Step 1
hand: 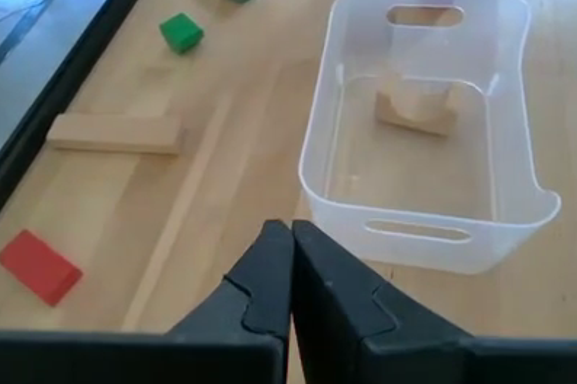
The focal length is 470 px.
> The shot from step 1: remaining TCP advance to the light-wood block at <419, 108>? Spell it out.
twenty-eight centimetres
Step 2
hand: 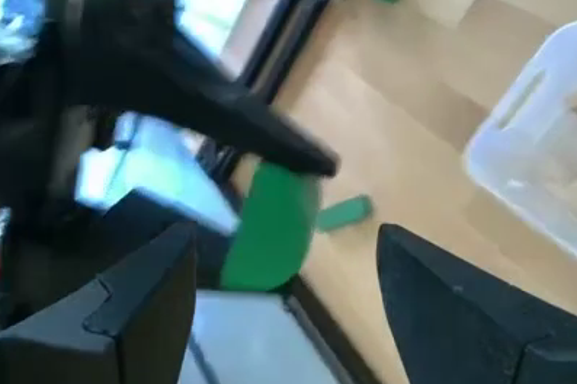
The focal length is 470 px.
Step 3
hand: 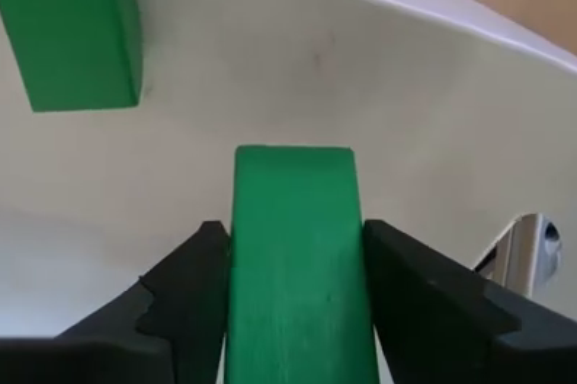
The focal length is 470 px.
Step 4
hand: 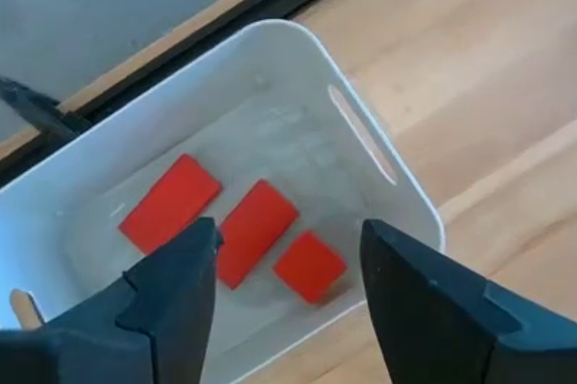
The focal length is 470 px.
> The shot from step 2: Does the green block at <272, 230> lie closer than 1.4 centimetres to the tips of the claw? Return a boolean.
false
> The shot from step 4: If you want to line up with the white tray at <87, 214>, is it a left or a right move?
left
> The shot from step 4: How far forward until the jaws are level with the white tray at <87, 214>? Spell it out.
sixteen centimetres
